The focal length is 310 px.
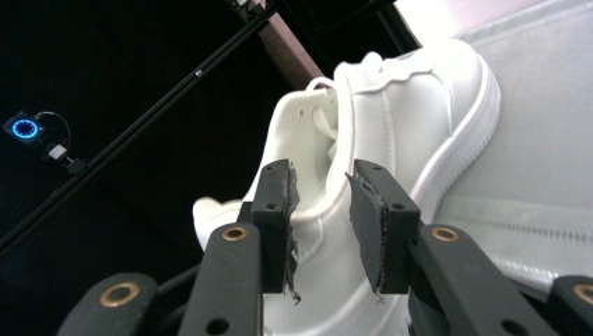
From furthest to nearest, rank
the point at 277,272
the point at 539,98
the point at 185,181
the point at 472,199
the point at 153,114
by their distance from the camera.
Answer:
1. the point at 185,181
2. the point at 153,114
3. the point at 539,98
4. the point at 472,199
5. the point at 277,272

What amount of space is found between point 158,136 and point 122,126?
0.388ft

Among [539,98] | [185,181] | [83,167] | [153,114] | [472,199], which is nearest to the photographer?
[472,199]

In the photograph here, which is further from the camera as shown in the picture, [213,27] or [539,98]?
[213,27]

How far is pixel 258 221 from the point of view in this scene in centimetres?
7.7

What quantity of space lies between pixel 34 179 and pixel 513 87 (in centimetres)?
119.1

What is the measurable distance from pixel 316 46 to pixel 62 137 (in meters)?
0.959

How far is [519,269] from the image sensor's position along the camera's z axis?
0.133 meters

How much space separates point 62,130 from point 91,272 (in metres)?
0.474

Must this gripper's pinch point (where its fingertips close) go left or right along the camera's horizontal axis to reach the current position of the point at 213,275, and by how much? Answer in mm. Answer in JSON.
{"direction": "left", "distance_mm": 25}

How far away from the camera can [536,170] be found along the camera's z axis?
16.3cm

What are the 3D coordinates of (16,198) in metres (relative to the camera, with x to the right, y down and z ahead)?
(-0.836, 0.091, 0.902)

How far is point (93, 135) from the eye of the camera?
0.984 metres

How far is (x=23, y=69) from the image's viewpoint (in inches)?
35.03

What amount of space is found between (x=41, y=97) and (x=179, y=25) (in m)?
0.503

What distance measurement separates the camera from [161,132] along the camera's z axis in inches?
43.05

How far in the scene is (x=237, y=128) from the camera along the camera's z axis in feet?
4.121

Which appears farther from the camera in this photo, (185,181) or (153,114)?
(185,181)

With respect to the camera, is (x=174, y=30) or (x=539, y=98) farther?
(x=174, y=30)

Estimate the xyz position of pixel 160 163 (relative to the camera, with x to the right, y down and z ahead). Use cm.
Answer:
(-49.4, -1.6, 110.5)

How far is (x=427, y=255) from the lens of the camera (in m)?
0.066

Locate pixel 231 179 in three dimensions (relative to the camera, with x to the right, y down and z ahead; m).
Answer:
(-0.266, 0.051, 1.257)

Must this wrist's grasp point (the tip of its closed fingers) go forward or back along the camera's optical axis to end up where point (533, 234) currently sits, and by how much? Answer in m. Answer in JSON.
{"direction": "forward", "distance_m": 0.028}

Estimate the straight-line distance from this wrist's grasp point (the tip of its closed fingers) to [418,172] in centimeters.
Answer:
8.3

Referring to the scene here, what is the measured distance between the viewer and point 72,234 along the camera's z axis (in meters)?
0.977

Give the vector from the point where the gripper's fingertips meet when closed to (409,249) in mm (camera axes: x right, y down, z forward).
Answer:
(19, 14, -38)

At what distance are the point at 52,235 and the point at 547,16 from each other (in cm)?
124.9
